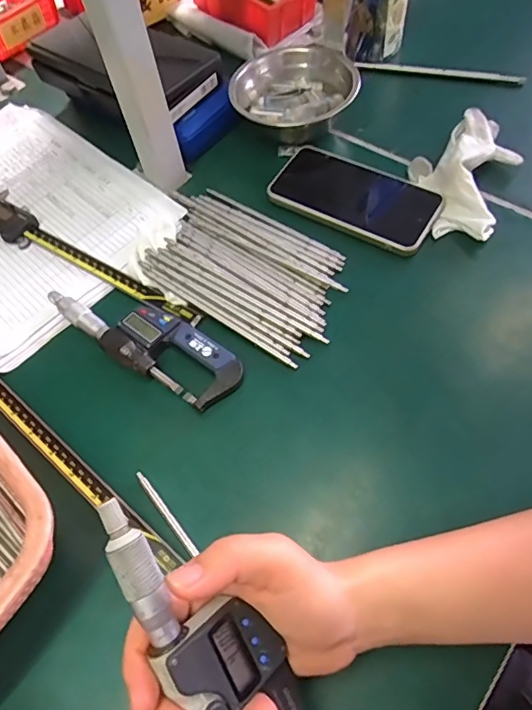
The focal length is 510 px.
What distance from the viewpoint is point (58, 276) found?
46.4 centimetres

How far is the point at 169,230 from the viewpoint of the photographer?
468 millimetres

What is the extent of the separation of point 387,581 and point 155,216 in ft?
1.232

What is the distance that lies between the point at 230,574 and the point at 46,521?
125 millimetres

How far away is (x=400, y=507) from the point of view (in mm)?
344

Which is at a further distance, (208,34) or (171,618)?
(208,34)

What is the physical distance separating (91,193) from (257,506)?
355mm

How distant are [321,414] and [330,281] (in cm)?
11.7

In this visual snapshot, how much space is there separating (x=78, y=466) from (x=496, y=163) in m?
0.452

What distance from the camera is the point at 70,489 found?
365mm

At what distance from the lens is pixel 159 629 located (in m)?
0.232

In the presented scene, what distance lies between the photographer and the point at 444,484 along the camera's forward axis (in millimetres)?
350

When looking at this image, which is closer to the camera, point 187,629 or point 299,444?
point 187,629

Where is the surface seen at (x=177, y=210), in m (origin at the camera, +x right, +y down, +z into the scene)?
(-0.086, -0.140, 0.489)

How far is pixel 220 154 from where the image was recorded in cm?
52.4

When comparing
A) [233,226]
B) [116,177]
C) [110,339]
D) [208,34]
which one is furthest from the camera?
[208,34]

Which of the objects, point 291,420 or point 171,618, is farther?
point 291,420

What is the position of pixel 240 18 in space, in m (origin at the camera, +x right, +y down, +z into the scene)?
(-0.030, -0.399, 0.595)

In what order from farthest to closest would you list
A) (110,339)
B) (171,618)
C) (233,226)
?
(233,226)
(110,339)
(171,618)

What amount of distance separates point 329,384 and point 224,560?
19.5 cm

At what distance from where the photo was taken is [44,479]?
0.371 metres

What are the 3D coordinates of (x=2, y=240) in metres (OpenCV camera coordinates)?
(-0.254, -0.110, 0.490)

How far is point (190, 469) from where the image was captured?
1.205 feet
